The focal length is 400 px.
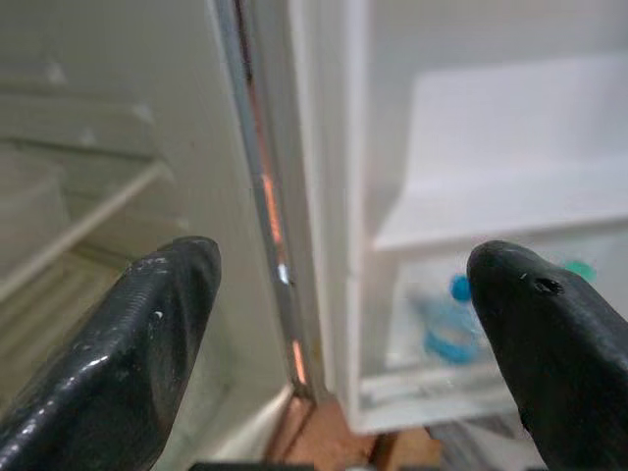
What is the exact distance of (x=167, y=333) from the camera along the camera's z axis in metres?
0.07

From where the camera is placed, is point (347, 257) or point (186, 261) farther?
point (347, 257)

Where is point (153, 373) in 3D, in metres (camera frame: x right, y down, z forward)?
(-0.027, 0.023, 0.067)

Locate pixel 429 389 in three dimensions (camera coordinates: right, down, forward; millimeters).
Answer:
(135, 184, 474)

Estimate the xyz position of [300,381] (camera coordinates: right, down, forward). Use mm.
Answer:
(-22, 212, 576)

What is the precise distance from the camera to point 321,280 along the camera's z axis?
30.7 centimetres

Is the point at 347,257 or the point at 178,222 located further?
the point at 178,222

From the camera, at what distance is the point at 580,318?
2.53 inches

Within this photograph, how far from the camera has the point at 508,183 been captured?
12.95 inches

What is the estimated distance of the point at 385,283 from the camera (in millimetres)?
436

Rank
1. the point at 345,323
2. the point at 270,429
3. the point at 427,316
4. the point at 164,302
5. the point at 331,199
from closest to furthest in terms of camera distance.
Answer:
the point at 164,302, the point at 331,199, the point at 345,323, the point at 427,316, the point at 270,429

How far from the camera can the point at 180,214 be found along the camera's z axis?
15.29 inches

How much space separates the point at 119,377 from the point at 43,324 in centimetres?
47.5

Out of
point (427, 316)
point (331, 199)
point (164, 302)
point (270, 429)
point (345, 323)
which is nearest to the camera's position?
point (164, 302)

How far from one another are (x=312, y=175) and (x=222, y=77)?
0.10m

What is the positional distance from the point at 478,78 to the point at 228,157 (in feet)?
0.65

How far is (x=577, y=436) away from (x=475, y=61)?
276 millimetres

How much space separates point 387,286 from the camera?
43.8cm

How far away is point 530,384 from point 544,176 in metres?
0.30

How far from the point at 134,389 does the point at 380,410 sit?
1.557ft

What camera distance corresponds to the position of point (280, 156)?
30.4 centimetres

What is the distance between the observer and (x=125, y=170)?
1.204 feet

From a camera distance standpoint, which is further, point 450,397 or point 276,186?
point 450,397
